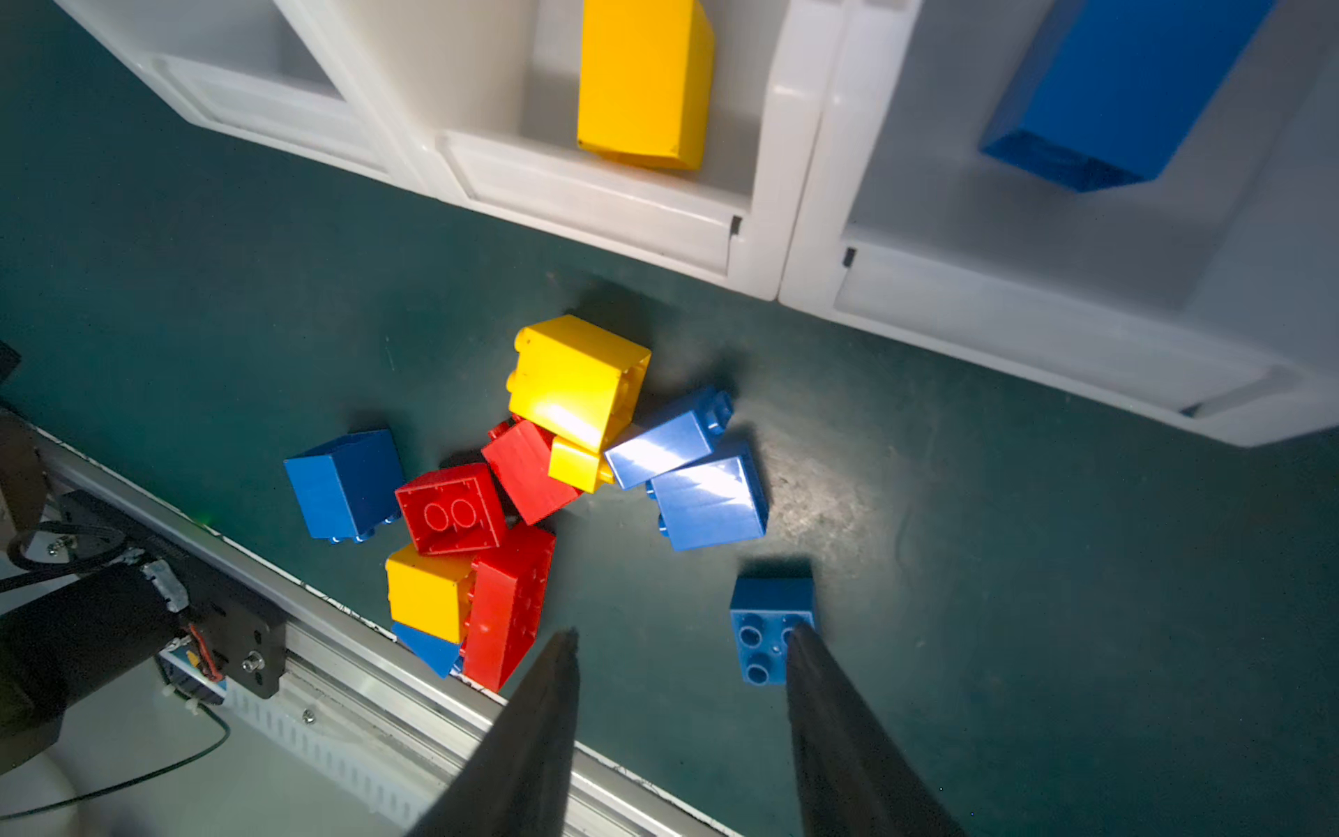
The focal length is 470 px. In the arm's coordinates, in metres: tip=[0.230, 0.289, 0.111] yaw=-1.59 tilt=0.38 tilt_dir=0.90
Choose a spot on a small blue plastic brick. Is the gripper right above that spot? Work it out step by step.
Small blue plastic brick: at (346, 478)
Where the gripper would land: (735, 481)
Gap right in the picture ≈ -0.176 m
Gap up in the picture ≈ -0.014 m
Picture right, in the arm's axes = (cos(yaw), sin(yaw)) = (cos(-1.59), sin(-1.59)) = (-0.019, -1.000)
Picture up, in the arm's axes = (-sin(yaw), cos(yaw)) = (1.000, -0.019)
Move = gap right × picture right + gap up × picture up = -0.176 × (-0.019, -1.000) + (-0.014) × (1.000, -0.019) = (-0.011, 0.176) m
Target = tip + move = (0.230, 0.289) + (-0.011, 0.176) = (0.219, 0.465) m
Length of the move = √((-0.011)² + 0.176²) = 0.176 m
Lined up (within 0.02 m)? 0.176 ≥ 0.02, so no
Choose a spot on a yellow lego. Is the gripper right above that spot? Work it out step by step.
Yellow lego: at (648, 42)
Where the gripper would land: (735, 481)
Gap right in the picture ≈ -0.023 m
Gap up in the picture ≈ 0.129 m
Picture right, in the arm's axes = (cos(yaw), sin(yaw)) = (cos(-1.59), sin(-1.59)) = (-0.019, -1.000)
Picture up, in the arm's axes = (-sin(yaw), cos(yaw)) = (1.000, -0.019)
Move = gap right × picture right + gap up × picture up = -0.023 × (-0.019, -1.000) + 0.129 × (1.000, -0.019) = (0.129, 0.021) m
Target = tip + move = (0.230, 0.289) + (0.129, 0.021) = (0.359, 0.310) m
Length of the move = √(0.129² + 0.021²) = 0.131 m
Lined up (within 0.02 m)? 0.131 ≥ 0.02, so no
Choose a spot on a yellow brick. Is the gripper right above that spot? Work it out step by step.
Yellow brick: at (429, 582)
Where the gripper would land: (735, 481)
Gap right in the picture ≈ -0.133 m
Gap up in the picture ≈ -0.056 m
Picture right, in the arm's axes = (cos(yaw), sin(yaw)) = (cos(-1.59), sin(-1.59)) = (-0.019, -1.000)
Picture up, in the arm's axes = (-sin(yaw), cos(yaw)) = (1.000, -0.019)
Move = gap right × picture right + gap up × picture up = -0.133 × (-0.019, -1.000) + (-0.056) × (1.000, -0.019) = (-0.053, 0.134) m
Target = tip + move = (0.230, 0.289) + (-0.053, 0.134) = (0.177, 0.423) m
Length of the move = √((-0.053)² + 0.134²) = 0.144 m
Lined up (within 0.02 m)? 0.144 ≥ 0.02, so no
